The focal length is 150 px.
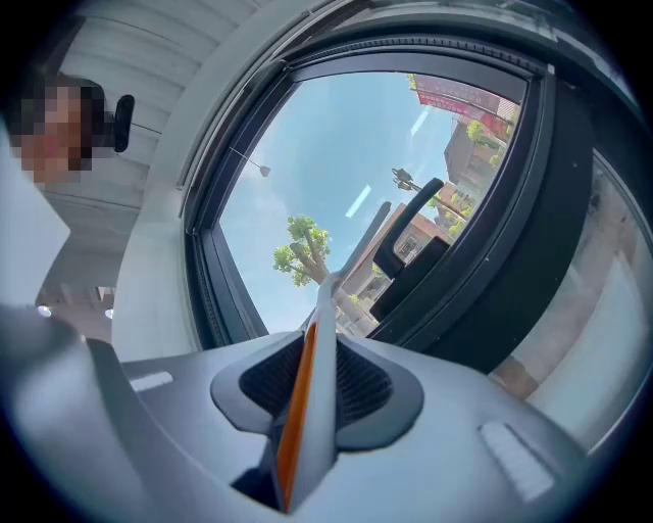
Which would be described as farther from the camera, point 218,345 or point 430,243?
point 218,345

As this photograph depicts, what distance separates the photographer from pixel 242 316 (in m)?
0.425

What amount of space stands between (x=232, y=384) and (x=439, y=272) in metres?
0.171

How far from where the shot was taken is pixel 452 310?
0.333 feet

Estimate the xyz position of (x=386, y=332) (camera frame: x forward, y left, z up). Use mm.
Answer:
(145, -66, -77)

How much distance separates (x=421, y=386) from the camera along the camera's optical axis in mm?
42

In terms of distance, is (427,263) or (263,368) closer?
(263,368)

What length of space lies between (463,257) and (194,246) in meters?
0.782

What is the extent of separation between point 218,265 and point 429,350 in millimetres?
642

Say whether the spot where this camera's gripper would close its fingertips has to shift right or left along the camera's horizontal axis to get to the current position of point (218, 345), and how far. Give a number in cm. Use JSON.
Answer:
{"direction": "left", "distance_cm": 26.2}

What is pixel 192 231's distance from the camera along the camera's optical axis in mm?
572

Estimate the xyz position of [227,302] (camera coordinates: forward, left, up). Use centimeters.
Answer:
(42.2, 29.7, -13.5)

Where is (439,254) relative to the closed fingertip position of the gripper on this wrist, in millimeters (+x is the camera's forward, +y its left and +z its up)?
(33, -129, 57)

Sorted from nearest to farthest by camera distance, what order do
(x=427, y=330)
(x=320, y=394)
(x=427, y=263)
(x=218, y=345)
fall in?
(x=320, y=394)
(x=427, y=330)
(x=427, y=263)
(x=218, y=345)

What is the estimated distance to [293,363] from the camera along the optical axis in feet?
0.285

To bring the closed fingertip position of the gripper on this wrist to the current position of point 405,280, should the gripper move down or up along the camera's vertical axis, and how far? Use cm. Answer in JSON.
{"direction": "up", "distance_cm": 2.9}

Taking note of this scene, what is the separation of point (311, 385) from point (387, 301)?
0.431 feet

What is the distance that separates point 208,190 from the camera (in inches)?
20.42

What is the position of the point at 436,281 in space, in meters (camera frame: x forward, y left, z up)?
(0.127, -0.108, -0.021)

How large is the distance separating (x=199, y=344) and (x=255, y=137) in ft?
2.512

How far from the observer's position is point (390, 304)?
0.166 meters

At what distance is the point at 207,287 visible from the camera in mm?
424

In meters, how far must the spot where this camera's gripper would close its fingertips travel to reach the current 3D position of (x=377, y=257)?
0.121

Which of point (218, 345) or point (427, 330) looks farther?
point (218, 345)

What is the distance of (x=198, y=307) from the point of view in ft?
1.281

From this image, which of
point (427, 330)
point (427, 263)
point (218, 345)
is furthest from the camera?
point (218, 345)

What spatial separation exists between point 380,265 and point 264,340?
15.2 cm
